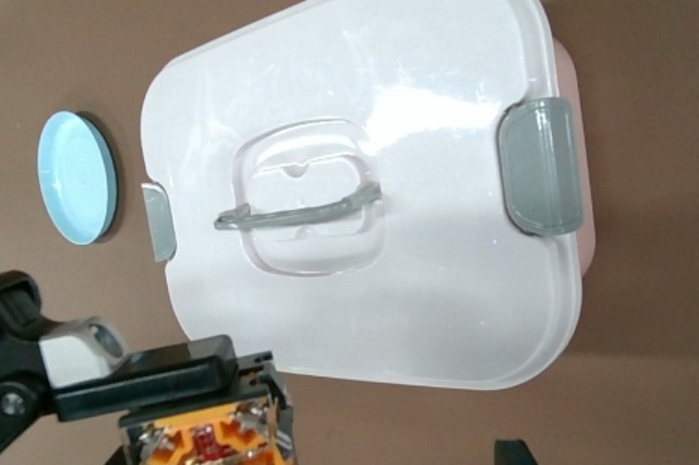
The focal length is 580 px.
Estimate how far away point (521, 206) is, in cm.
28.5
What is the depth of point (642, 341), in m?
0.411
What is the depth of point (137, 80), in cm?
70.5
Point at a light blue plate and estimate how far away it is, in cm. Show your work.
Pixel: (77, 167)
Edges: (77, 114), (77, 243)
Apparent span = 243 - 114 = 129 px
Physical span: about 18.0 cm
Distance = focal length * physical span / apparent span = 580 * 18.0 / 129 = 80.9 cm
